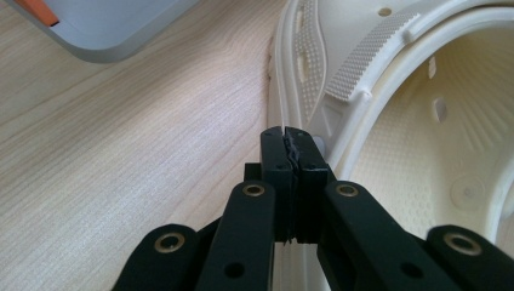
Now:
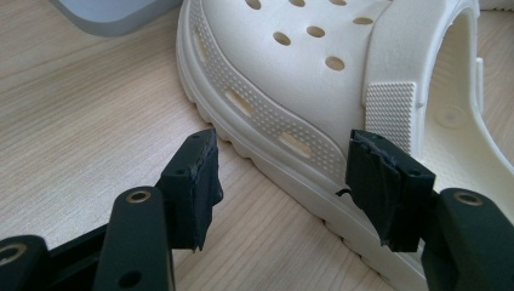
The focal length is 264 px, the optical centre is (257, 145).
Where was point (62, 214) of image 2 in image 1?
[86, 270]
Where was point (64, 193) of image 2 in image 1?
[85, 247]
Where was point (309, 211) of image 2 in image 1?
hidden
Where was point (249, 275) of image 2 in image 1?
out of view
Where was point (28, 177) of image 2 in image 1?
[44, 234]
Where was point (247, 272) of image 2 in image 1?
out of view
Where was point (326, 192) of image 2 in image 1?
hidden
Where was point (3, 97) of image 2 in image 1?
[4, 147]
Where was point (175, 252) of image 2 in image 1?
out of view
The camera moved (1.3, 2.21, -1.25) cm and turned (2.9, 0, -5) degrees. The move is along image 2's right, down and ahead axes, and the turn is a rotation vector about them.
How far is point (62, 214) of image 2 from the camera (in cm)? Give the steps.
In image 1: (86, 270)
Lens distortion: small
With the camera's turn undone = (86, 270) rotated by (-2.9, 0, 5) degrees = (71, 271)
Disparity in y = 271 - 214 = 57 px
Pixels from centre = 271 - 145 = 126 px
Depth = (focal length · move down - pixels from centre · move ahead) / disparity = (264 · 2.21 - 126 · (-1.25)) / 57 = (583.44 - (-157.5)) / 57 = 740.94 / 57 = 13.0 cm
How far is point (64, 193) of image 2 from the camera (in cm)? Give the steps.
In image 1: (85, 247)
Lens distortion: small
With the camera's turn undone = (85, 247) rotated by (-2.9, 0, 5) degrees = (73, 247)
Disparity in y = 247 - 193 = 54 px
Pixels from centre = 247 - 145 = 102 px
Depth = (focal length · move down - pixels from centre · move ahead) / disparity = (264 · 2.21 - 102 · (-1.25)) / 54 = (583.44 - (-127.5)) / 54 = 710.94 / 54 = 13.2 cm
